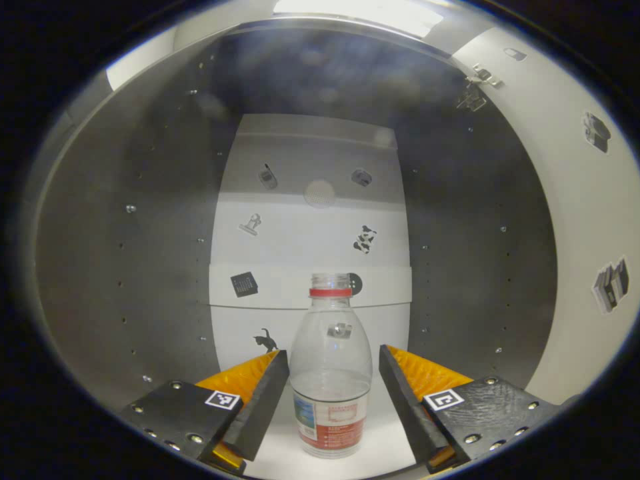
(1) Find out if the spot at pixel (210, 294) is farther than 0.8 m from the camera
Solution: No.
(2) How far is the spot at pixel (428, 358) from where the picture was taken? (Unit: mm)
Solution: 281 mm.
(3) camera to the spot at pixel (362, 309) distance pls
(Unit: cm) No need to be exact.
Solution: 35 cm.
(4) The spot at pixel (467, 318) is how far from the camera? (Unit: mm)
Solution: 223 mm.
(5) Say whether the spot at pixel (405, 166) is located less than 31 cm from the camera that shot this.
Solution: No.
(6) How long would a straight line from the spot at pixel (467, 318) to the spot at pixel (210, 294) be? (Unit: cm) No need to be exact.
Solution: 40 cm.
